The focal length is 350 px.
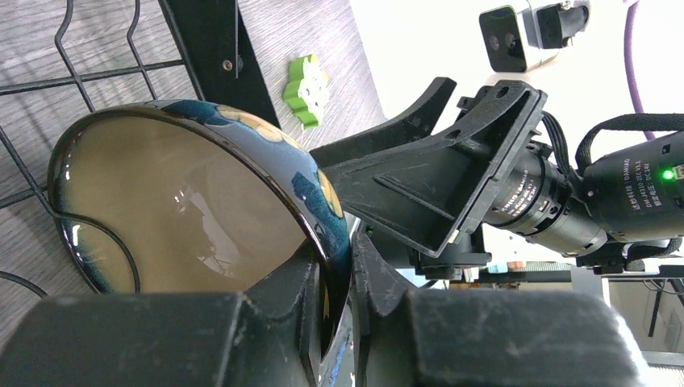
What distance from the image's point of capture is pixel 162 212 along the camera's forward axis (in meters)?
0.152

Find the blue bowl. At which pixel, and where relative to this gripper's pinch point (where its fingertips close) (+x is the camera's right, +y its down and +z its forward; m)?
(186, 201), offset (-0.065, -0.015, 0.002)

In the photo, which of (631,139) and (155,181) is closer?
(155,181)

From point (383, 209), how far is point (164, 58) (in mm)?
167

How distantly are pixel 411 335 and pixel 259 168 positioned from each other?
72 millimetres

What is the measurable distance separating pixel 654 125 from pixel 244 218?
0.233m

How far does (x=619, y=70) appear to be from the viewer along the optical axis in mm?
525

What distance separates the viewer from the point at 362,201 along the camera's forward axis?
19.0 centimetres

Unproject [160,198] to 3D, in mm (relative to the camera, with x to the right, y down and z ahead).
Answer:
(-77, 1, 148)

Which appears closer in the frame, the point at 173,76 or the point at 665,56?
the point at 173,76

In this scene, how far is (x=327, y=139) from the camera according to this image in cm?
42.2

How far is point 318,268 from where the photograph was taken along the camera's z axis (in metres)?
0.105

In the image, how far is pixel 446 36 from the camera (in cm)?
56.9

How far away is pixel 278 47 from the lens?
13.54 inches

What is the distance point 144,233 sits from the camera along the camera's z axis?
154 mm

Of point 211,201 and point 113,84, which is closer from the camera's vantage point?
point 211,201

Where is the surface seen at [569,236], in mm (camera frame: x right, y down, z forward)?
(155, 28, 235)

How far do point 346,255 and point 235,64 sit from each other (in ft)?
0.438
